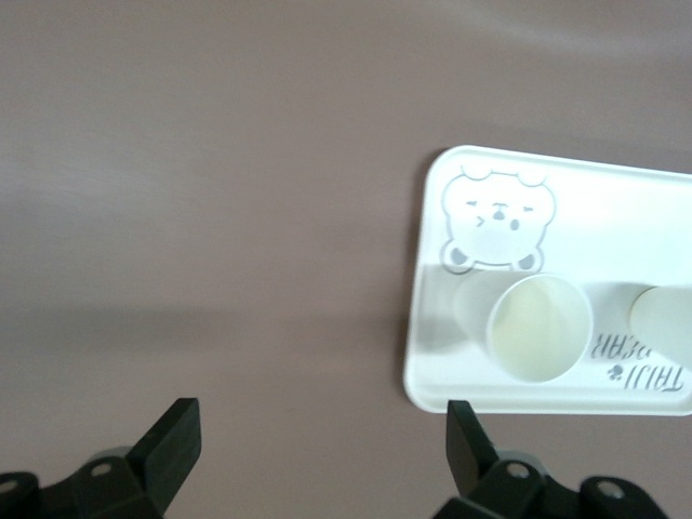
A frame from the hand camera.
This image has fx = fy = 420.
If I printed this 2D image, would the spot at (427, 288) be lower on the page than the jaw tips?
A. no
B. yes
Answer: A
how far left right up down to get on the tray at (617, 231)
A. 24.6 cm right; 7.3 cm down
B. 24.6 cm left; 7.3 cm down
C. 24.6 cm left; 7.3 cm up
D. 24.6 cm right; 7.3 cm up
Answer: D
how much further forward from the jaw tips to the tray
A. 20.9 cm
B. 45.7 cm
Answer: A
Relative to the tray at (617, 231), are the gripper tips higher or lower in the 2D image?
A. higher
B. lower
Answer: B
